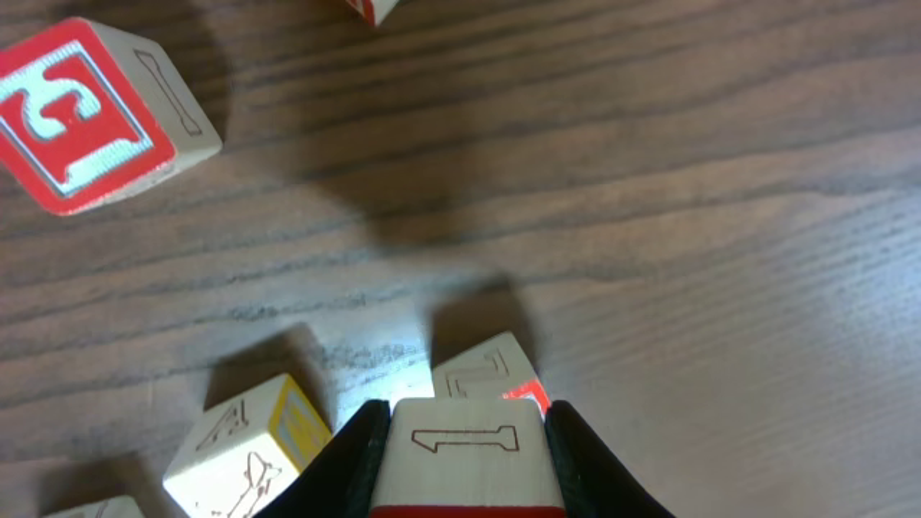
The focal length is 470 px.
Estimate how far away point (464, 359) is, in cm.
15.0
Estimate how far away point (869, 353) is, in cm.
18.6
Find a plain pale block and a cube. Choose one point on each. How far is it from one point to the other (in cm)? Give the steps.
Plain pale block: pixel (468, 462), depth ≈ 7.4 cm
Cube: pixel (107, 130), depth ≈ 9.3 cm
Difference in the image plane ≈ 9.3 cm
Depth difference = 9.3 − 7.4 = 1.9 cm
Total distance = √(difference in the image plane² + depth difference²) = √(9.3² + 1.9²) = 9.5 cm
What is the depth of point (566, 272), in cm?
15.3
